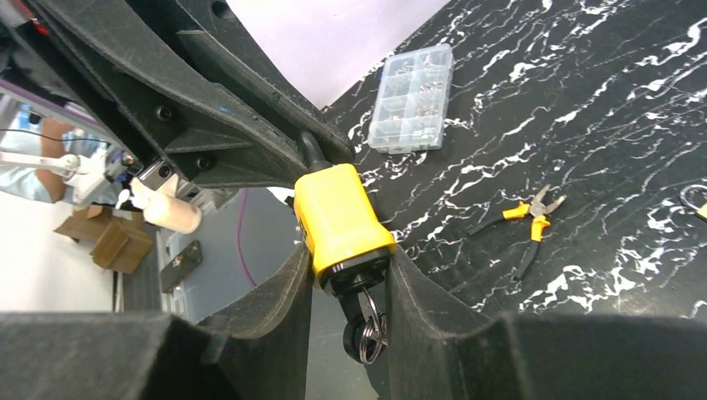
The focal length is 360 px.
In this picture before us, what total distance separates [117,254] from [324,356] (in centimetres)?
223.4

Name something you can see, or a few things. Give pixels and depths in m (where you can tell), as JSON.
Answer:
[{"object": "key", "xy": [357, 312], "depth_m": 0.125}, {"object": "loose ring", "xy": [377, 335]}]

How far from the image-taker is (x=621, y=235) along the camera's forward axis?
17.65 inches

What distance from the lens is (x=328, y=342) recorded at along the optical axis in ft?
2.009

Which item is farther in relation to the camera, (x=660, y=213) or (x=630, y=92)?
(x=630, y=92)

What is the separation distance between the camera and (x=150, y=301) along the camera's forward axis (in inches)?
85.11

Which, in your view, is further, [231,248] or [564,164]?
[231,248]

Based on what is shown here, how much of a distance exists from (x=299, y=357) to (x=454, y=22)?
2.562 feet

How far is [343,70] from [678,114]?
23.65 inches

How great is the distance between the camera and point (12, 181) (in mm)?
1134

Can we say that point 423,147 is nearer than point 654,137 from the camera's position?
No

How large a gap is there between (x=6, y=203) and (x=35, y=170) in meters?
1.430

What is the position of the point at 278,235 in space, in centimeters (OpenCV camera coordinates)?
(-16.2, 6.8, 77.1)

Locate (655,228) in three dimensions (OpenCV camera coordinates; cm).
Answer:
(36.5, 3.0, 43.2)

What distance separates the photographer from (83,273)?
7.410 feet

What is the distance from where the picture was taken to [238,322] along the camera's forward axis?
0.231ft

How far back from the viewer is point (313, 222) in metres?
0.118

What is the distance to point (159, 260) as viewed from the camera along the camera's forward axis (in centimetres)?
98.9
